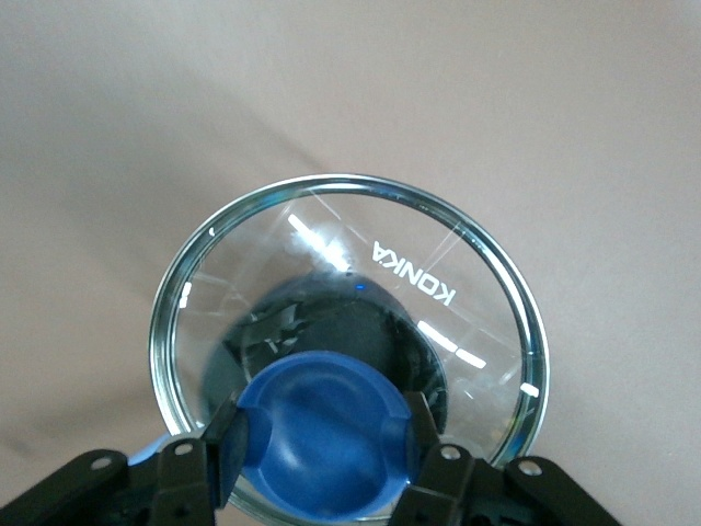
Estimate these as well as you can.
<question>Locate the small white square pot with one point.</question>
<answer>I can't spot any small white square pot.</answer>
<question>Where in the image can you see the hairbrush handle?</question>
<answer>I don't see any hairbrush handle in this image.</answer>
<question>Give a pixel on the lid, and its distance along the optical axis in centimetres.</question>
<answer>(x=362, y=247), 34 centimetres</answer>
